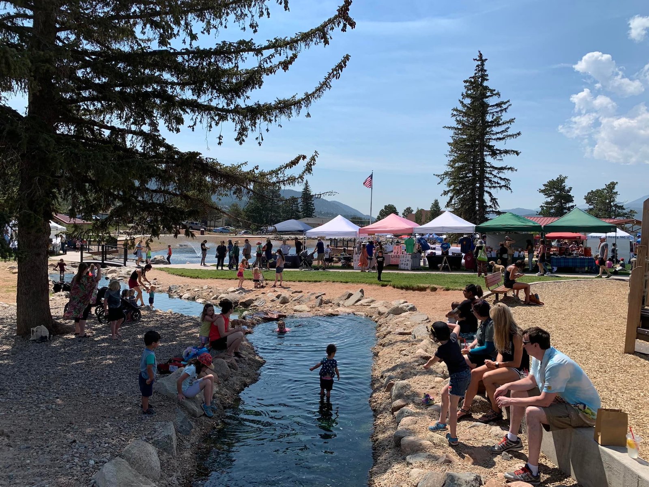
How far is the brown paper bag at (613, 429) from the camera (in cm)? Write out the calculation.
Opposite edges: (611, 408), (611, 446)
Actual size ≈ 31.6 cm
Size in the image = 446 - 408 = 38 px
Focal length ≈ 450 px
Distance = focal length * actual size / size in the image = 450 * 31.6 / 38 = 374.2 cm
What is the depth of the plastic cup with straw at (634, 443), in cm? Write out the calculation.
Opposite edges: (632, 429), (628, 455)
Actual size ≈ 22.1 cm
Size in the image = sqrt((632 - 628)^2 + (455 - 429)^2) = 26 px
Distance = focal length * actual size / size in the image = 450 * 22.1 / 26 = 382.5 cm
